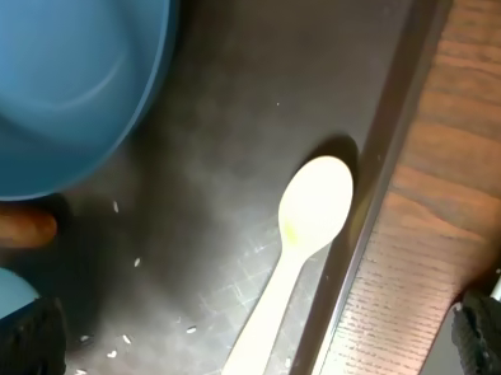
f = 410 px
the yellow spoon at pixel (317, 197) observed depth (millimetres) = 204
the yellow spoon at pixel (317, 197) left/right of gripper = right
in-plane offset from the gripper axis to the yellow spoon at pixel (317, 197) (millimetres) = 31 to the right, 22 down
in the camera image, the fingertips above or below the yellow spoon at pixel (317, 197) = below
